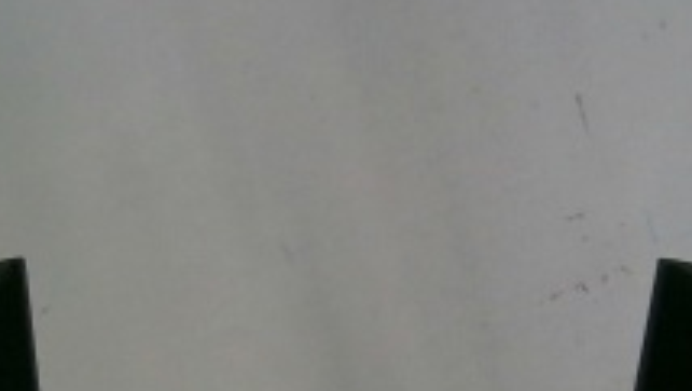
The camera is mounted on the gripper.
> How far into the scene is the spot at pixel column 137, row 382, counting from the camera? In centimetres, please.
~25.7 centimetres.
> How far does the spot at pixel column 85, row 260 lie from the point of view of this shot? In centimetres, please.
~25.4 centimetres.
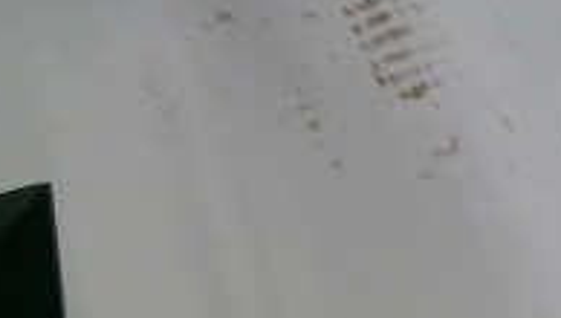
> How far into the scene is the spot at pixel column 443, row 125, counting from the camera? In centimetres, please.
~30.6 centimetres.
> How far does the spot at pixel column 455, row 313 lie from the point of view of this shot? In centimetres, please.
~27.0 centimetres.
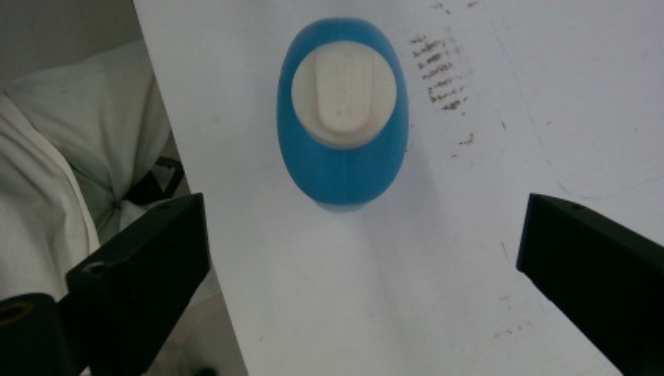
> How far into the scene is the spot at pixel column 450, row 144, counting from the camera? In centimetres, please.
~29.3 centimetres.
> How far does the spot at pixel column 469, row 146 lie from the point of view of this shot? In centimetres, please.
~29.3 centimetres.
